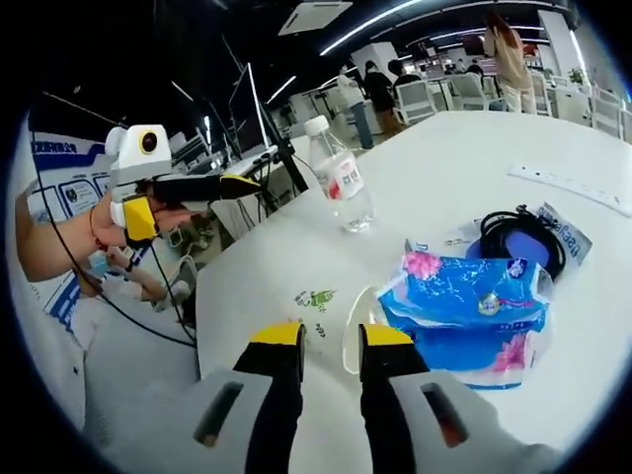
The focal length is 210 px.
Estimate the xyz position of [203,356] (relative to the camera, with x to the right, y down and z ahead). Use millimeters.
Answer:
(-180, 186, 221)

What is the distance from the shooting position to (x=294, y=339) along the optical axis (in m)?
0.088

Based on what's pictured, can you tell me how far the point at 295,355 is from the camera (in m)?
0.075

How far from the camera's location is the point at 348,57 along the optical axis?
12.993 feet

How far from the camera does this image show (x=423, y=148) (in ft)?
1.581

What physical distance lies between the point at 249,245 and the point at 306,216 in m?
0.147

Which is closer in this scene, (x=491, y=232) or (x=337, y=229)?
(x=491, y=232)

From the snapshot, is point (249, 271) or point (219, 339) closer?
point (219, 339)

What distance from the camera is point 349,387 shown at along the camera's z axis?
139 mm

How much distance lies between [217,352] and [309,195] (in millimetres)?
416

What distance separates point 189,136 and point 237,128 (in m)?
4.354

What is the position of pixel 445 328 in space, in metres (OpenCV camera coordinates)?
(0.082, 0.068, 0.115)

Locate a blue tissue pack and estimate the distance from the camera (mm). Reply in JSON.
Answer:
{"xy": [465, 306], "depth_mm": 119}

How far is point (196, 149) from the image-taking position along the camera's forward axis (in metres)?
3.783

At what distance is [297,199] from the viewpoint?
539 millimetres

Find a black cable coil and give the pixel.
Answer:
[519,237]

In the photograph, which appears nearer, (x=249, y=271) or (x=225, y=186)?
(x=225, y=186)

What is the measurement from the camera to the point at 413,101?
85.16 inches

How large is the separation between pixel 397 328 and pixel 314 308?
0.217 feet
